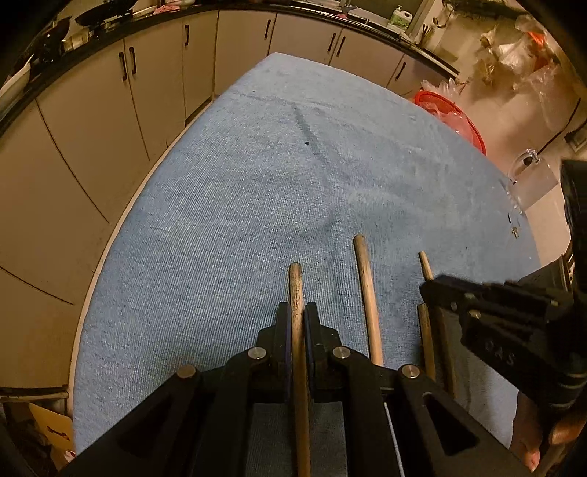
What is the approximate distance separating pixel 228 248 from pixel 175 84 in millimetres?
1189

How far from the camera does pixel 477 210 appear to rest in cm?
23.4

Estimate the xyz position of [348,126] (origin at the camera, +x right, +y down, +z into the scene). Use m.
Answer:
(0.063, -0.142, 0.221)

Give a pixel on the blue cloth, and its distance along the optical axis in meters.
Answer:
(257, 191), 0.154 meters

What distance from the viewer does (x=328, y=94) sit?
249 mm

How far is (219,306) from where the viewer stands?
0.117m

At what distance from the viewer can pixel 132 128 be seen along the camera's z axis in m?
0.652

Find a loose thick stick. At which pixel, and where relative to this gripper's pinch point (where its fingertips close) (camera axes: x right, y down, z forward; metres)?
[367, 294], offset (0.048, -0.007, 0.008)

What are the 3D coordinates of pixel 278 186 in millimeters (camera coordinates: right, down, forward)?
(-11, -48, 160)

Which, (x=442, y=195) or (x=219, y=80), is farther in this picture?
(x=219, y=80)

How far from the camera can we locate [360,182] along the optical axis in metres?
0.184

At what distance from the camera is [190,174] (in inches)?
5.78

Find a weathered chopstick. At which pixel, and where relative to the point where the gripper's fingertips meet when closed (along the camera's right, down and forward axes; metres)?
[295, 290], offset (0.002, -0.013, -0.004)

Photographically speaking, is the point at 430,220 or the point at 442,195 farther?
the point at 442,195

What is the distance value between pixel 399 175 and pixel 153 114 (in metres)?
1.081

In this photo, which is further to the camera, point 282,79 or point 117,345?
point 282,79

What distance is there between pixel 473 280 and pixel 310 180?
19.3cm

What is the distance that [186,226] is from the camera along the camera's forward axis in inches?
5.15

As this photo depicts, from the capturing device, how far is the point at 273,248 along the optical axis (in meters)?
0.139

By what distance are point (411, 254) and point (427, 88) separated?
120.0 cm
